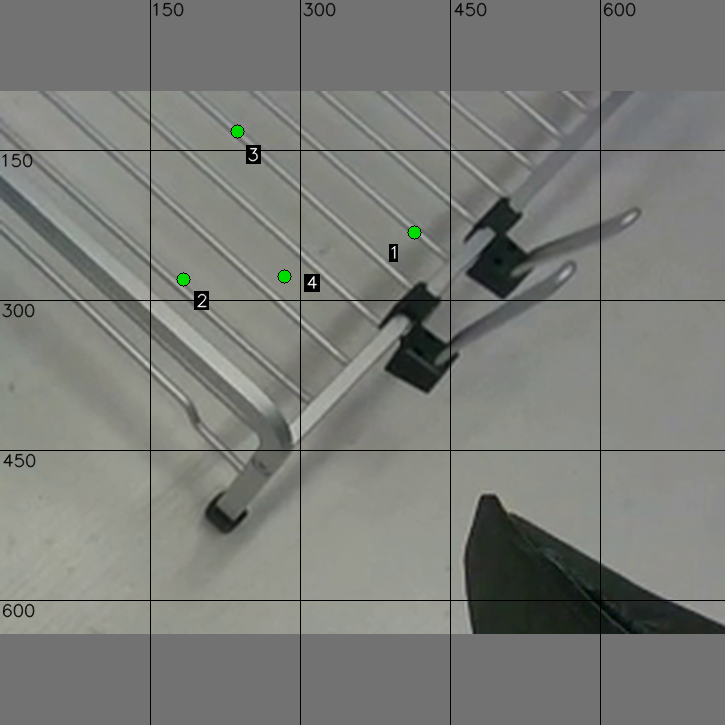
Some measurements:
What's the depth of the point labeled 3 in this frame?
It's 48.3 centimeters away.
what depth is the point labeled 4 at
The depth is 46.3 centimeters.
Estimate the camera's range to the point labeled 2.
Maybe 44.6 centimeters.
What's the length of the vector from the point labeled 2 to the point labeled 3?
8.4 centimeters
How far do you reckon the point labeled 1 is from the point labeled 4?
7.0 centimeters or so.
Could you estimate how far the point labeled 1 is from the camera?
Depth: 49.3 centimeters.
